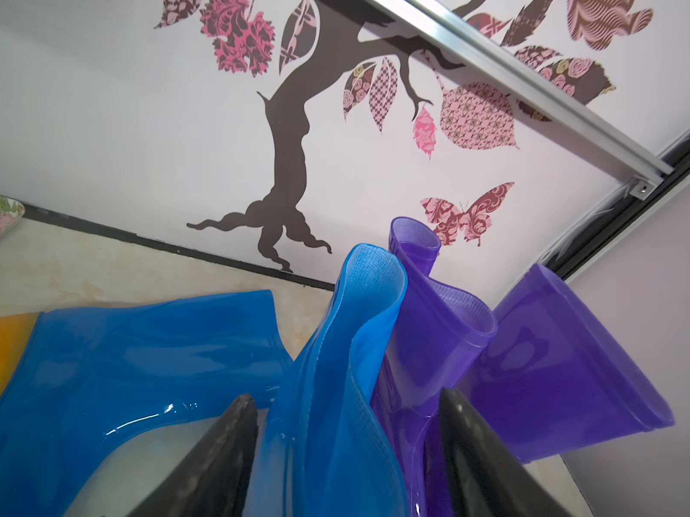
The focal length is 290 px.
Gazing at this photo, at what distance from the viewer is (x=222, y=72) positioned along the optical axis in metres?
0.375

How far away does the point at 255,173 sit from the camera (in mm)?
463

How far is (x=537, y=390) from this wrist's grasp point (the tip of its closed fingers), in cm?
26.5

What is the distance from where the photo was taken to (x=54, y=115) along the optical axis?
37.9 cm

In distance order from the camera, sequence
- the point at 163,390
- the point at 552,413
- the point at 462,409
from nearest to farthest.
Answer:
the point at 462,409 < the point at 552,413 < the point at 163,390

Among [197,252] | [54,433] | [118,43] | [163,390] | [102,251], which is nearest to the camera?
[54,433]

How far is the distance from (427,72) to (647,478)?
0.698m

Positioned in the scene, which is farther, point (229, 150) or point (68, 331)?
point (229, 150)

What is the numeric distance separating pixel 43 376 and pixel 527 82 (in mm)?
629

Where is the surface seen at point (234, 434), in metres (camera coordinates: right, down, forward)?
(-0.031, 0.046, 0.082)

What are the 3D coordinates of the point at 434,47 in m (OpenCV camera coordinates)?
(0.123, -0.272, 0.387)

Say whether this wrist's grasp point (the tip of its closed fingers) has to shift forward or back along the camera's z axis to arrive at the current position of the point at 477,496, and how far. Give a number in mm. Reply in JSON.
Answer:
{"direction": "back", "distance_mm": 21}

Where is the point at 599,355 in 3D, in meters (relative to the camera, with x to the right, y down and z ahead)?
(0.214, 0.076, 0.247)

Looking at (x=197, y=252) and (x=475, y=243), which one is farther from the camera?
(x=475, y=243)

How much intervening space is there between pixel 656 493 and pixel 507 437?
41.5 centimetres

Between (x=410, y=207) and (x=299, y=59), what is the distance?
29.7 centimetres

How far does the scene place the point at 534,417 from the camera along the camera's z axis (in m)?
0.275

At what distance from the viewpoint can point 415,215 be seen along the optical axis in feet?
1.838

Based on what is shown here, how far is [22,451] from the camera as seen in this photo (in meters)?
0.208

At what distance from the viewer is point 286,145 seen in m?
0.445

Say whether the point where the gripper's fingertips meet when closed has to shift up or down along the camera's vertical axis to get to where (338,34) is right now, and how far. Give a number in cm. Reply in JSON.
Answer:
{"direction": "up", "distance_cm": 32.0}

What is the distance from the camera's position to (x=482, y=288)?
717 millimetres

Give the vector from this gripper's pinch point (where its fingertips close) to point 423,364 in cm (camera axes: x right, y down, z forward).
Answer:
(6.8, 3.8, 15.5)

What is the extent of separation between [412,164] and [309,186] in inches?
7.10

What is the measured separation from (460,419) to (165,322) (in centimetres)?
35.6

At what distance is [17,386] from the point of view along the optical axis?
231 millimetres

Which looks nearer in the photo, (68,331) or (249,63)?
(68,331)
